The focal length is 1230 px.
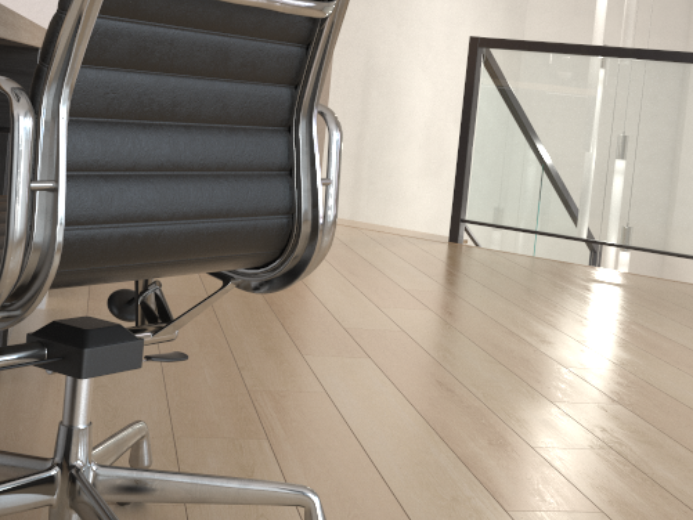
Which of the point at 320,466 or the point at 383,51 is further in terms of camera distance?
the point at 383,51

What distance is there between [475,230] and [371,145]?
43.3 inches

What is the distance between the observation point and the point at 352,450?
2397mm

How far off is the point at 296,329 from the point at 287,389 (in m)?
0.68

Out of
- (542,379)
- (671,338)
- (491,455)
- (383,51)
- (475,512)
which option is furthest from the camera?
(383,51)

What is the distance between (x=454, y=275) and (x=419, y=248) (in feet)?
2.56

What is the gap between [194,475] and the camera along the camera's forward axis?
1.67 meters

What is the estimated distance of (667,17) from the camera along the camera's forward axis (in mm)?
8495

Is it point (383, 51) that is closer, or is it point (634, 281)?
point (634, 281)

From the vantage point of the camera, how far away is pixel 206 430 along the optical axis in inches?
96.1

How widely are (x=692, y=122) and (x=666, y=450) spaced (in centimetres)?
296

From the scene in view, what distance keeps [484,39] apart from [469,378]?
3.02 meters

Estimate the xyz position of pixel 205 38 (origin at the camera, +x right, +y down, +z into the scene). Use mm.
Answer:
(-170, -267, 1470)

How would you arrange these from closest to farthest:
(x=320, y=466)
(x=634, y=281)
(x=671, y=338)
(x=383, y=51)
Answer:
1. (x=320, y=466)
2. (x=671, y=338)
3. (x=634, y=281)
4. (x=383, y=51)

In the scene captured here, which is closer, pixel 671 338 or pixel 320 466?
pixel 320 466

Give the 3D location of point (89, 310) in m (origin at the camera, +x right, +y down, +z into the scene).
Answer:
(-0.72, 0.14, 3.50)

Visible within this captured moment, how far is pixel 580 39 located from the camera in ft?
27.6

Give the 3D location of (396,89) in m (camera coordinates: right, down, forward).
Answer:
(0.29, -0.99, 7.07)

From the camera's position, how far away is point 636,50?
17.6 feet

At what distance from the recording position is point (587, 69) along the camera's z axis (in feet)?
18.1

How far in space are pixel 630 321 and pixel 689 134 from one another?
1445 mm

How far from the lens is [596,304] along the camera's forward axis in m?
4.44

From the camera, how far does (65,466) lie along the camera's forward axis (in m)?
1.62
